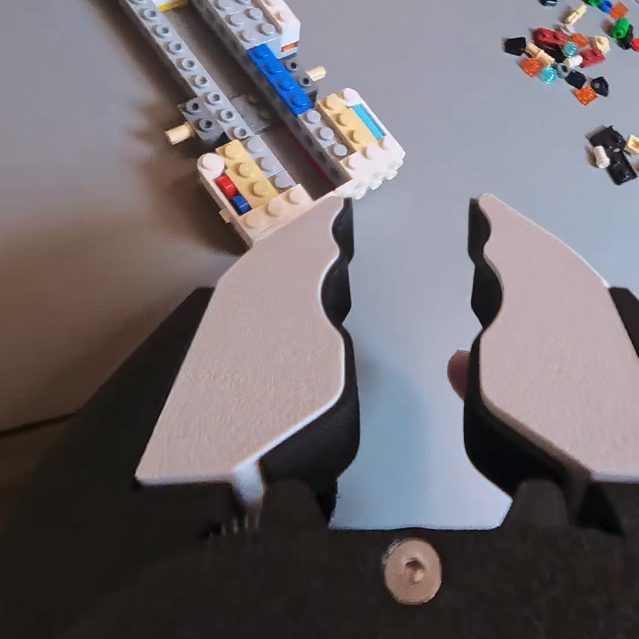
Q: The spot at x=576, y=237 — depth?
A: 192 mm.
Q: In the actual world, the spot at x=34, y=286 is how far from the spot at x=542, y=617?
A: 160 mm.
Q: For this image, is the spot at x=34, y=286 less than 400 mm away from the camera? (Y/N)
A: Y.
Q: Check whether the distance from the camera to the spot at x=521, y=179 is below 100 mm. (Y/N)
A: N.
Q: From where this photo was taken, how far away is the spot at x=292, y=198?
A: 158 mm.
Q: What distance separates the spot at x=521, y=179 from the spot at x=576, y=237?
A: 36 mm.
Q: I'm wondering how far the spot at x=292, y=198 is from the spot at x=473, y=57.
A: 127 mm.
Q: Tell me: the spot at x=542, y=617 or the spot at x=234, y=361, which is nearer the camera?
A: The spot at x=542, y=617.
